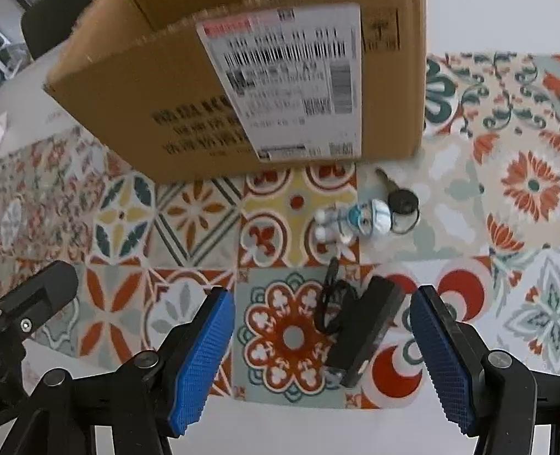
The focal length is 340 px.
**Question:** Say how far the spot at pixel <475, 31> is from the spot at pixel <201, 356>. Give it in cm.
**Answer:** 34.4

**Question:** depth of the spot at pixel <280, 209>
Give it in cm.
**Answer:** 25.1

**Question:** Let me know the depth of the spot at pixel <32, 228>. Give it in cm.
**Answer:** 36.1

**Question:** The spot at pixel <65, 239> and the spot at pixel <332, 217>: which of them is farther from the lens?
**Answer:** spot at pixel <65, 239>

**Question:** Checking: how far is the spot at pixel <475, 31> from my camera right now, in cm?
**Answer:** 24.7

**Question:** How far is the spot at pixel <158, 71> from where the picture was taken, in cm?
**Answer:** 15.4

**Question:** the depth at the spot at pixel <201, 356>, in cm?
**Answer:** 9.2

